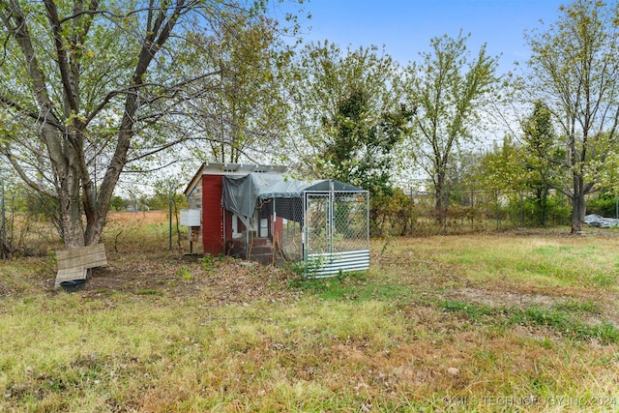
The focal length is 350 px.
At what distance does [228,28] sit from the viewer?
16.6 ft

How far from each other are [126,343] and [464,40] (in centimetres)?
1706

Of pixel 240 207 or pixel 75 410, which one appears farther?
pixel 240 207

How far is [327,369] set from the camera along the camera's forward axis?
3004 mm

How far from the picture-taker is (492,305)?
4770 millimetres

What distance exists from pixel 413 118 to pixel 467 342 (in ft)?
42.4

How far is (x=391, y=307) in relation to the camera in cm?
470

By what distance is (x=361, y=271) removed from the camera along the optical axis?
261 inches

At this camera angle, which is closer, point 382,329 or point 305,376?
point 305,376

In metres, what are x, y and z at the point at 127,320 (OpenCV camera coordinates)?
(-2.18, 1.37, 4.18)

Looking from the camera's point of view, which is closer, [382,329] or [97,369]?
[97,369]

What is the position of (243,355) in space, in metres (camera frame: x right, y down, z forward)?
(-0.62, 1.40, 3.28)

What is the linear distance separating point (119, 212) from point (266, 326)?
788 cm

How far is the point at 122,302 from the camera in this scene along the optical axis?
5.04 metres

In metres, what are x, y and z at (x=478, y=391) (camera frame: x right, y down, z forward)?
(1.25, 1.37, 2.58)

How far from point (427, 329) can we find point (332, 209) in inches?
111

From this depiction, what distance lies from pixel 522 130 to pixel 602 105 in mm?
2510

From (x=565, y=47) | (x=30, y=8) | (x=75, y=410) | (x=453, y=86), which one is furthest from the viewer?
(x=453, y=86)

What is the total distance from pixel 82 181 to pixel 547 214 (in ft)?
58.3

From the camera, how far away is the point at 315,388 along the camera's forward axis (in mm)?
2666

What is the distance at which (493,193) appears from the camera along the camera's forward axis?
14.7 metres

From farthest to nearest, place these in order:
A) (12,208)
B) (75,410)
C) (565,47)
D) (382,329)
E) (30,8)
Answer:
1. (565,47)
2. (12,208)
3. (30,8)
4. (382,329)
5. (75,410)

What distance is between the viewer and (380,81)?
1341cm
